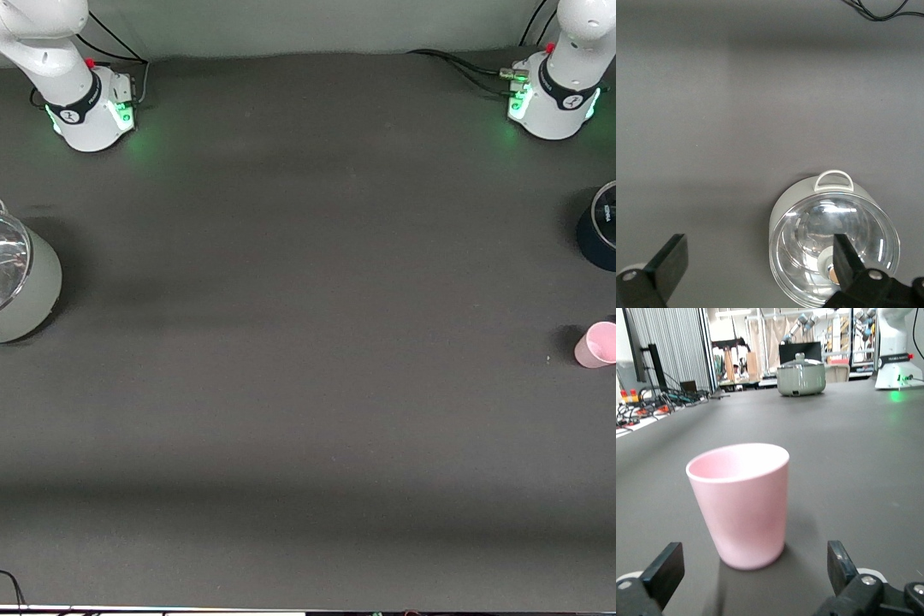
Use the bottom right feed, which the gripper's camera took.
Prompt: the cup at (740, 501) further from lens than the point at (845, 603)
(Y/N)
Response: Y

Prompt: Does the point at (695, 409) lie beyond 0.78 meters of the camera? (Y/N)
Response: Y

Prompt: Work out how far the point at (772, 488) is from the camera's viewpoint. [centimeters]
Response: 16.6 centimeters

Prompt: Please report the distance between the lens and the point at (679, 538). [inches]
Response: 9.3 inches

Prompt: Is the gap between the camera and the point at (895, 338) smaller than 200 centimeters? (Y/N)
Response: Y

